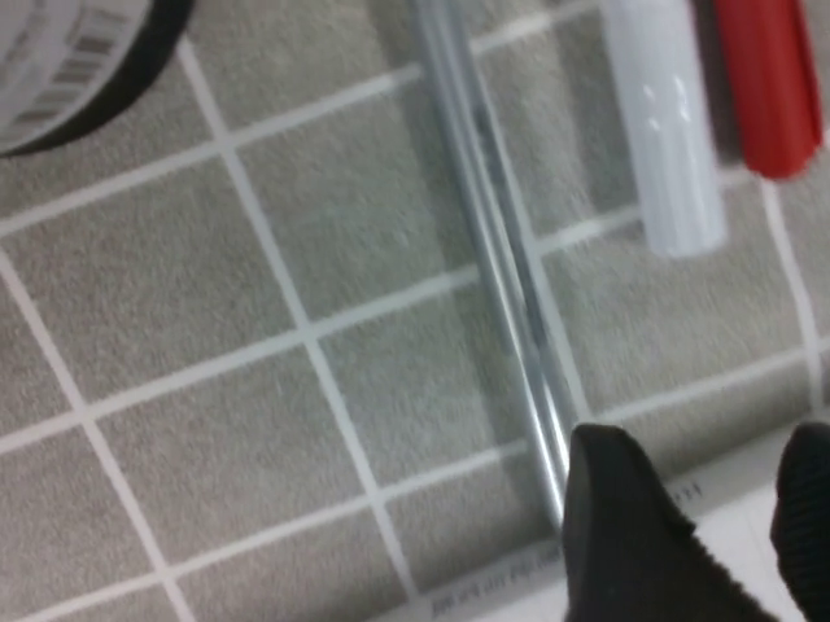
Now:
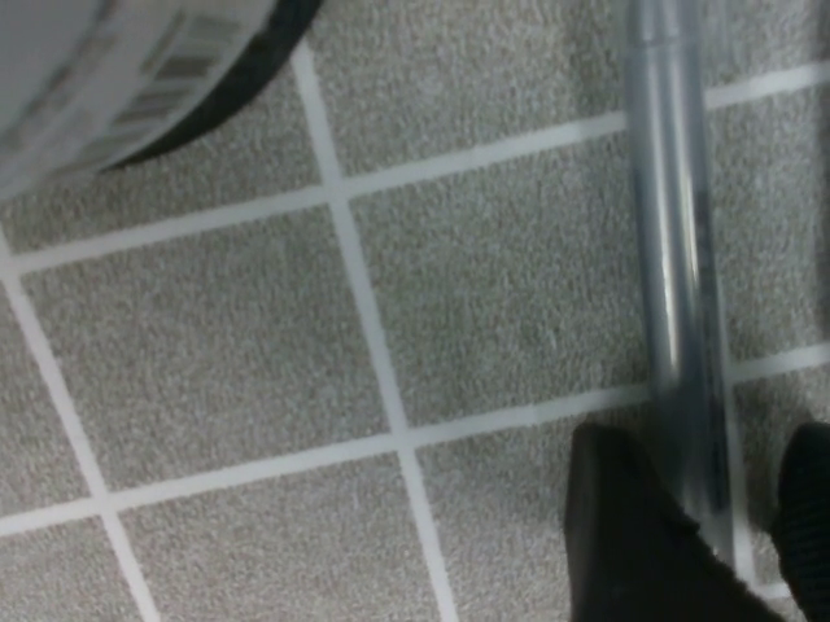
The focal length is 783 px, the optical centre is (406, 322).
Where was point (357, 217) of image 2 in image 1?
[244, 161]
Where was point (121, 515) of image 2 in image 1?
[98, 422]
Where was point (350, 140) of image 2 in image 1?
[230, 106]
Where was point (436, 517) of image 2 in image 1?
[342, 392]
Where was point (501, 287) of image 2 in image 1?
[358, 202]
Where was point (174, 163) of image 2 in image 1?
[103, 138]
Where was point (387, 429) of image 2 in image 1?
[293, 326]
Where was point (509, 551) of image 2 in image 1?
[401, 412]
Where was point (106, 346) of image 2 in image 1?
[70, 287]
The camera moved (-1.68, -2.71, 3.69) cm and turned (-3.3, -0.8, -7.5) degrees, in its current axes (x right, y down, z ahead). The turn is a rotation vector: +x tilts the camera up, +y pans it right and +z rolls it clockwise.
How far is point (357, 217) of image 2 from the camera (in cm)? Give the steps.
Match in image 1: (244, 161)
Lens distortion: small
With the camera's turn undone = (244, 161) rotated by (3.3, 0.8, 7.5) degrees = (279, 95)
Shift in y = 95 - 217 = -122 px
Pixels from centre = 95 - 322 = -227 px
Depth = (focal length × move down - pixels from centre × move ahead) / shift = (783 × (-2.71) - (-227) × 3.69) / (-122) = (-2121.93 - (-837.63)) / (-122) = -1284.3 / (-122) = 10.5 cm
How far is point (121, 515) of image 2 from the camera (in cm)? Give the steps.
Match in image 1: (98, 422)
Lens distortion: small
With the camera's turn undone = (98, 422) rotated by (3.3, 0.8, 7.5) degrees = (104, 336)
Shift in y = 336 - 515 = -179 px
Pixels from centre = 336 - 322 = 14 px
Depth = (focal length × move down - pixels from centre × move ahead) / shift = (783 × (-2.71) - 14 × 3.69) / (-179) = (-2121.93 - 51.66) / (-179) = -2173.59 / (-179) = 12.1 cm
